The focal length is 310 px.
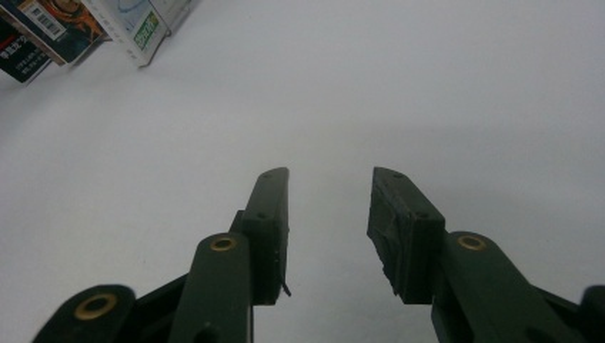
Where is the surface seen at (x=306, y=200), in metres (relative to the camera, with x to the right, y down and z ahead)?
(0.002, 0.016, 0.178)

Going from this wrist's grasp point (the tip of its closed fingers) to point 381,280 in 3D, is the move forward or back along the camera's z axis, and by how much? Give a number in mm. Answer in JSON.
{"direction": "forward", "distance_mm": 31}

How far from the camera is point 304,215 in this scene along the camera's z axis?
0.173m

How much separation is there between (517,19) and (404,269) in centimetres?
21.2

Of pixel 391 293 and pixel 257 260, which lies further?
pixel 391 293

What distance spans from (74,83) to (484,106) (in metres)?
0.405

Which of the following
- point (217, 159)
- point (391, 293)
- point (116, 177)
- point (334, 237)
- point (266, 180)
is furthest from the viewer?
point (116, 177)

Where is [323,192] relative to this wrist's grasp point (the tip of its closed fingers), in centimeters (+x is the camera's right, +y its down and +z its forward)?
(0.3, 0.5, 6.5)

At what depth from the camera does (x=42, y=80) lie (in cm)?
38.2

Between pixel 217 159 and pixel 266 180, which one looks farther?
pixel 217 159

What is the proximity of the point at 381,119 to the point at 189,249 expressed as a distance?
0.462ft

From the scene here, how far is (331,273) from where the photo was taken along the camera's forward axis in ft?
0.497

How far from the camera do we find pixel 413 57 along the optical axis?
0.213 meters

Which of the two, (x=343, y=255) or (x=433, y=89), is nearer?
(x=343, y=255)

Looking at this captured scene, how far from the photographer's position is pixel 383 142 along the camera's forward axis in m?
0.184

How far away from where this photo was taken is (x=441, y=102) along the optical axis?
0.186 m

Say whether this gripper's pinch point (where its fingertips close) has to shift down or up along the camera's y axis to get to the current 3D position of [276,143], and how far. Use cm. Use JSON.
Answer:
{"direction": "up", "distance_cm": 2.6}

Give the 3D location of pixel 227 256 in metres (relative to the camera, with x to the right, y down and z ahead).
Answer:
(-0.016, 0.018, 0.066)

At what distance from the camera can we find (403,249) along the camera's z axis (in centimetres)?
7.7

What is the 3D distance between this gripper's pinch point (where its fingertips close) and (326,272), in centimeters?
5.9

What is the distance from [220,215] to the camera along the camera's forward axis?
0.625ft

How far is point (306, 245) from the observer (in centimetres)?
16.3

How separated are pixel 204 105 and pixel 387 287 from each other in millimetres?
196

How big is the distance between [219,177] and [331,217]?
0.084 metres

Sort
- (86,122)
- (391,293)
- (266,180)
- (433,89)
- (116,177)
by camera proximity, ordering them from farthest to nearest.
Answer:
(86,122), (116,177), (433,89), (391,293), (266,180)

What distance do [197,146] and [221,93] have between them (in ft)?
0.177

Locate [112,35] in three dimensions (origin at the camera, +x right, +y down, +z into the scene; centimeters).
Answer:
(-17.7, -12.7, 28.7)
